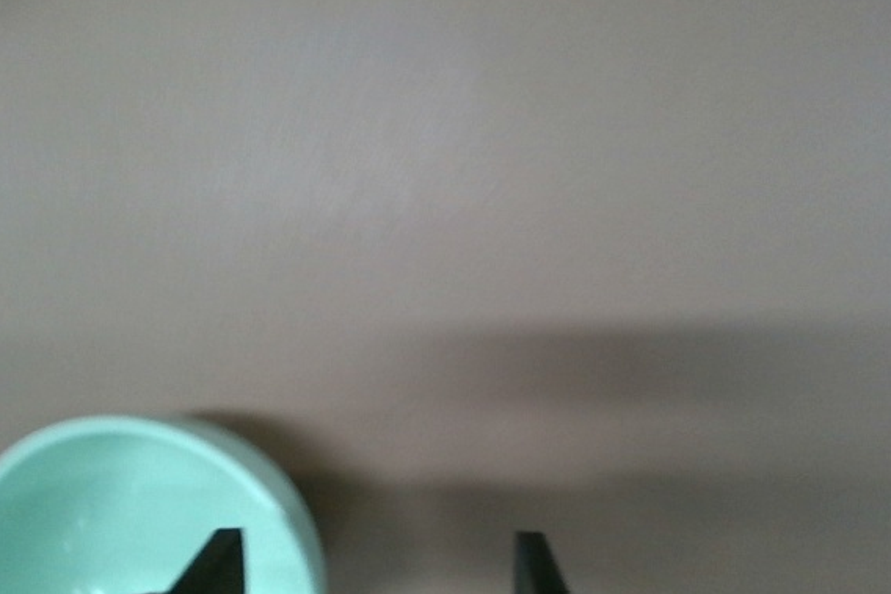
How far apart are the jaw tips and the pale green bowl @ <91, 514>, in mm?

Approx. 155 mm.

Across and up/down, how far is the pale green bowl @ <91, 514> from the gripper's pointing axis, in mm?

127 mm to the left and 25 mm down.

